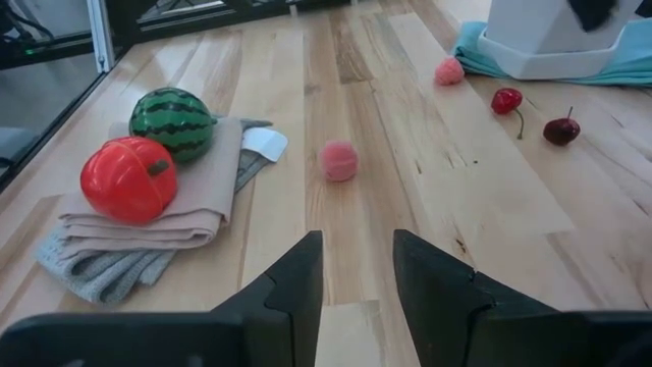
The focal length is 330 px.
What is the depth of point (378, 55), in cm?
42.0
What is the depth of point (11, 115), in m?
0.47
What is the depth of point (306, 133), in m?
0.33
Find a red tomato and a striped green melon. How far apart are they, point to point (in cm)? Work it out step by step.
Red tomato: pixel (127, 172), depth ≈ 20.9 cm
Striped green melon: pixel (170, 120), depth ≈ 24.4 cm
Difference across the image ≈ 4.1 cm
Depth difference = 24.4 - 20.9 = 3.5 cm
Distance = √(difference across the image² + depth difference²) = √(4.1² + 3.5²) = 5.4 cm
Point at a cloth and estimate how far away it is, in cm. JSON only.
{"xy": [628, 70], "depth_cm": 29.7}
